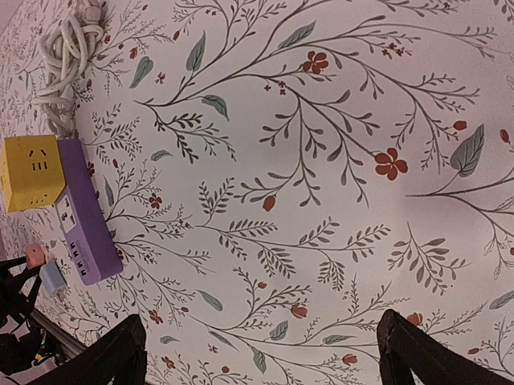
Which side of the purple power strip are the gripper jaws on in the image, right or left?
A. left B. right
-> B.
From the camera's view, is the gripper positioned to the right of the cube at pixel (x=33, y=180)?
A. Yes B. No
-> A.
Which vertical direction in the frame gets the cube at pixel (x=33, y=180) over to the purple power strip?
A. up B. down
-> B.
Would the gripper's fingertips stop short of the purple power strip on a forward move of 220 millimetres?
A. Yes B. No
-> B.
